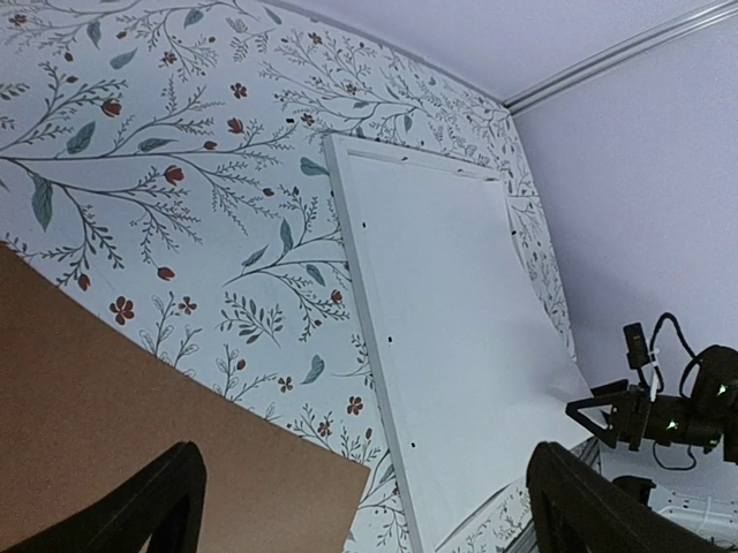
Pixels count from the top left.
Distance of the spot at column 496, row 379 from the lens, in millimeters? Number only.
465
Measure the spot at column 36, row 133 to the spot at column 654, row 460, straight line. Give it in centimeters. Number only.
102.0
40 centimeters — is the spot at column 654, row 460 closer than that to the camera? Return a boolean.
false
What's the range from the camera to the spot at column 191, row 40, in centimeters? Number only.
28.8
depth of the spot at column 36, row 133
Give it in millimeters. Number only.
191
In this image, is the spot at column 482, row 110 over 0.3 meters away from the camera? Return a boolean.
true
